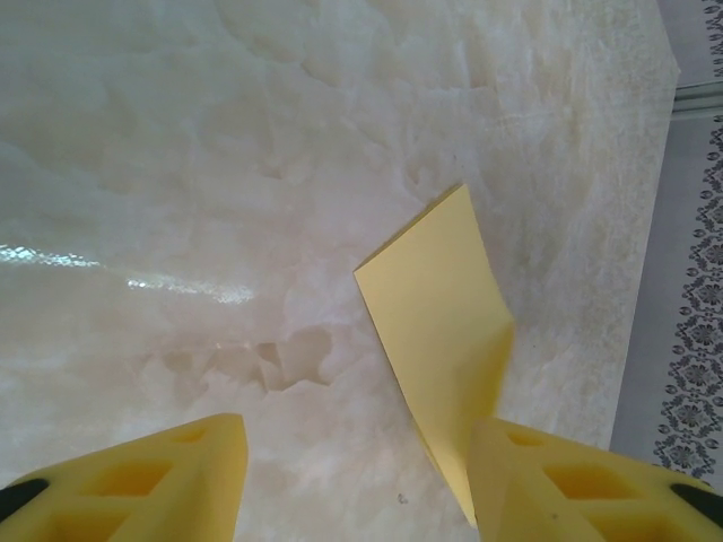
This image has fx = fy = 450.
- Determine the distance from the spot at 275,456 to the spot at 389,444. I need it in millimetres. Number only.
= 79
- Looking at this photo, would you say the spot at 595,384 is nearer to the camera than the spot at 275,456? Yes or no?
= no
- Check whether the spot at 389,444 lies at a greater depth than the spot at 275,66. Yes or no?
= yes
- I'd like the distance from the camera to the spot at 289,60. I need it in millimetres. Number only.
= 167
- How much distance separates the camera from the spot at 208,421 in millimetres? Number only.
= 85
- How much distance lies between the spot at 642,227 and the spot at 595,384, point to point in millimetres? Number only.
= 226
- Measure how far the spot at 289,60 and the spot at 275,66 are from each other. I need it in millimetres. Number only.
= 8
